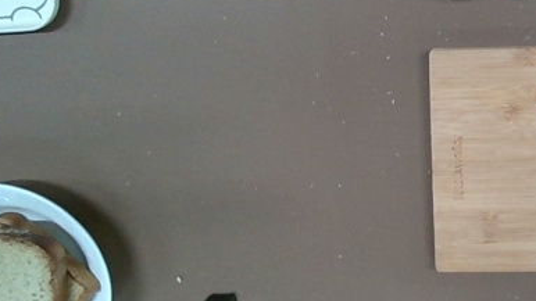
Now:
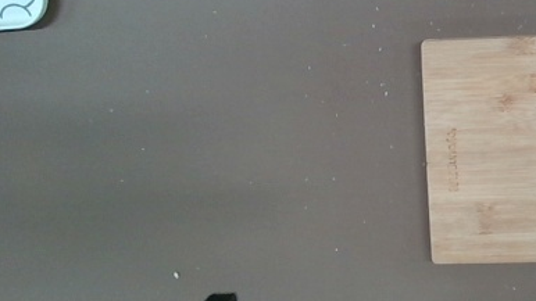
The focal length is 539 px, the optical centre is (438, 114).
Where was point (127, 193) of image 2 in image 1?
[132, 196]
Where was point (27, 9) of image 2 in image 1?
[37, 11]
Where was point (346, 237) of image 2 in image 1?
[350, 244]
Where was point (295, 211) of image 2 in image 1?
[299, 217]
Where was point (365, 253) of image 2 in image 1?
[369, 260]
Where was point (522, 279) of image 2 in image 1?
[525, 288]
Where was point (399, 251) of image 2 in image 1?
[402, 259]
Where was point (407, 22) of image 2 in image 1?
[416, 31]
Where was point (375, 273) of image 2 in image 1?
[378, 281]
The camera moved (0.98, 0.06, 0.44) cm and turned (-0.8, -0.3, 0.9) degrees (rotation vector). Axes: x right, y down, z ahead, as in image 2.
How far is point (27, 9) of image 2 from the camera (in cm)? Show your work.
Match in image 1: (37, 11)
Lens distortion: too large to triangulate
Estimated depth ≈ 53.0 cm
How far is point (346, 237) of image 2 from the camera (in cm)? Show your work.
Match in image 1: (350, 244)
Lens distortion: small
Without the rotation = (350, 244) rotated by (0.8, 0.3, -0.9) degrees = (355, 237)
Parallax in x = 355 − 346 = 9 px, too small to triangulate
Estimated depth ≈ 58.6 cm
